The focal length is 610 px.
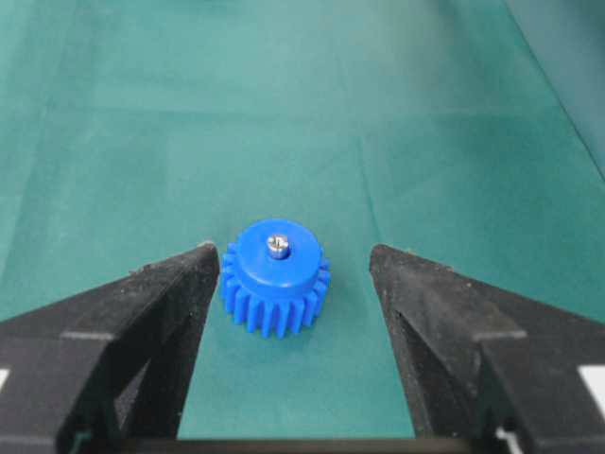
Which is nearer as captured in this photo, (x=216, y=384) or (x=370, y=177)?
(x=216, y=384)

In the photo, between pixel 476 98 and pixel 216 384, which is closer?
pixel 216 384

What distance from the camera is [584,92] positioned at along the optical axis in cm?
52.8

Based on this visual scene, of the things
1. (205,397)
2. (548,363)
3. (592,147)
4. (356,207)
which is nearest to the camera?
(548,363)

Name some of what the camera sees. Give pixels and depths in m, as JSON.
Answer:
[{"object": "gear", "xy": [275, 276], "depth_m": 0.339}]

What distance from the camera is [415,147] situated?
1.626 feet

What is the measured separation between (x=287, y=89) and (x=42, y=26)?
22.7cm

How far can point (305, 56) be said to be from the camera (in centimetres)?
56.0

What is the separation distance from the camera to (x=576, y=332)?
0.281 ft

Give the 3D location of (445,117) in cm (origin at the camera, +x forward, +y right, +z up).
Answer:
(52.5, 12.6, 10.1)

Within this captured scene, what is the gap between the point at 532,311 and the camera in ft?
0.306

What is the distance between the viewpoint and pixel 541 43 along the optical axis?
59.4cm

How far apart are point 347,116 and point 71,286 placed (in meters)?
0.259

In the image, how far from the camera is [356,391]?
1.154 ft

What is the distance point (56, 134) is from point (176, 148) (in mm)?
89

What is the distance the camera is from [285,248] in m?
0.346

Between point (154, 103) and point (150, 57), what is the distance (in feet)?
0.209

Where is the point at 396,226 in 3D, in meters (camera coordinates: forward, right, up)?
(0.437, 0.070, 0.007)
